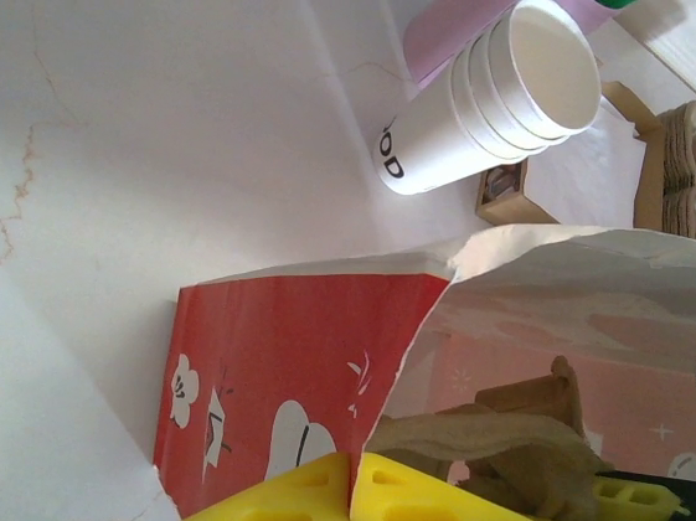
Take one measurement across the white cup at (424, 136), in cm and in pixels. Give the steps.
True span ≈ 6.6 cm
Edges: (408, 104), (448, 183)
Span in the image = √((448 − 408)² + (183 − 104)²) = 89 px
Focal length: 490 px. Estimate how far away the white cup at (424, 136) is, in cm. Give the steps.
Distance = focal length × true span ÷ span in the image = 490 × 6.6 ÷ 89 = 36.3 cm
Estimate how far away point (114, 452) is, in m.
0.28
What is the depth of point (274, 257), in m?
0.35
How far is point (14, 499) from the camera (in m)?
0.26
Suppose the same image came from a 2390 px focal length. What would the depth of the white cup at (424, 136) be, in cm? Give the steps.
Distance = focal length × true span ÷ span in the image = 2390 × 6.6 ÷ 89 = 177.2 cm
